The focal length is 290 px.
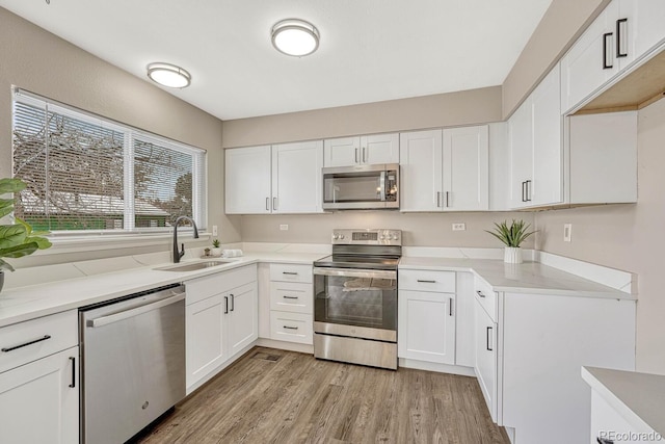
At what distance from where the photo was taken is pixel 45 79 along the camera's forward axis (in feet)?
5.79

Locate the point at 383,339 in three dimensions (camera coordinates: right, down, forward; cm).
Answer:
(45, 103, 250)

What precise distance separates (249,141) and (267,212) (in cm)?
84

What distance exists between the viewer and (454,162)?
2678mm

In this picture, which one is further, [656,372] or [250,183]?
[250,183]

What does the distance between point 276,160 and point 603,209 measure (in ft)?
9.07

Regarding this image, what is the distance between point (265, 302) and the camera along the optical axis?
2871 millimetres

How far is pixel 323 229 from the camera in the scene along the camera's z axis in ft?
11.0

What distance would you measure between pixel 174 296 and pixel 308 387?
4.00 ft

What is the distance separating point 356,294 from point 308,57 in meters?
1.95

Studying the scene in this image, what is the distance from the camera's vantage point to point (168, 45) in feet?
6.23

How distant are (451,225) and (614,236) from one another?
4.81 ft

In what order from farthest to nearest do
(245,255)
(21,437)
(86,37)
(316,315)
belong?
(245,255), (316,315), (86,37), (21,437)

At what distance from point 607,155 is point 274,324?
9.05 ft

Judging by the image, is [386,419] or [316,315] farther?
[316,315]

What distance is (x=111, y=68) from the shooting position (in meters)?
2.13

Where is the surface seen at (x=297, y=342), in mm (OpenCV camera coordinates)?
(-338, 1171, 2781)

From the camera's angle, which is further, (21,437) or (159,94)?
(159,94)

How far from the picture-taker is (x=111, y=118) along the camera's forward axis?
214cm

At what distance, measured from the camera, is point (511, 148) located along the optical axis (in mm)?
2367

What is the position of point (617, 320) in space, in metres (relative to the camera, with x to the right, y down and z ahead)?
(1.39, 0.48, 1.40)

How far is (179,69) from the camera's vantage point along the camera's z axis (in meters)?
2.18

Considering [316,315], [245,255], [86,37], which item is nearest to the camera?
[86,37]
